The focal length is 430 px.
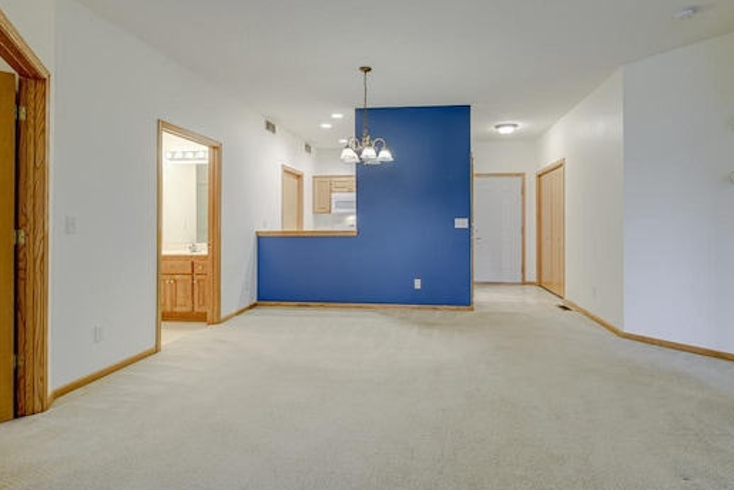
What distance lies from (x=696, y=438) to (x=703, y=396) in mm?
700

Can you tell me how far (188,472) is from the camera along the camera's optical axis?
2049 millimetres

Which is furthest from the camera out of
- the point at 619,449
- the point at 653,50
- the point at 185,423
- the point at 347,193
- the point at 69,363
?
the point at 347,193

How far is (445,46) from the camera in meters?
3.60

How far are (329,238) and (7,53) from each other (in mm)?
3911

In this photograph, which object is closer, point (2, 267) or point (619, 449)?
point (619, 449)

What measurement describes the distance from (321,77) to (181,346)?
2.99 metres

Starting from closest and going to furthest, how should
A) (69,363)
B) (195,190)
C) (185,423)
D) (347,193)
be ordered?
(185,423) → (69,363) → (195,190) → (347,193)

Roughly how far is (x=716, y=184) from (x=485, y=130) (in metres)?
3.84

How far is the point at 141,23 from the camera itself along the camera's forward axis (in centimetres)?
333

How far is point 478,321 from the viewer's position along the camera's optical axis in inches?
194

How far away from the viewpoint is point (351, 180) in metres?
8.51

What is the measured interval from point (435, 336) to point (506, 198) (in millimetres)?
4378

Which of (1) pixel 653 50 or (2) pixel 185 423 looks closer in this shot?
(2) pixel 185 423

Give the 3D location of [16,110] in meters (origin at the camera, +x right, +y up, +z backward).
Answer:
(-2.05, 0.80, -2.64)

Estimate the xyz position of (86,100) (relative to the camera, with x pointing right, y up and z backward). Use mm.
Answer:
(-1967, 1029, -3115)

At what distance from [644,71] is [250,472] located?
14.8 feet

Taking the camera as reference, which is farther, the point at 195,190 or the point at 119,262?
the point at 195,190

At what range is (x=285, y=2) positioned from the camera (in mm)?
2932

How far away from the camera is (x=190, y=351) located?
4.00 meters

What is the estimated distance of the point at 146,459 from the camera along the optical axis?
218 cm

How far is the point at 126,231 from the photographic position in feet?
11.7

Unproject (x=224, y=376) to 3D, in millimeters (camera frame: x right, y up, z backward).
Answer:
(-1044, -970, -3314)
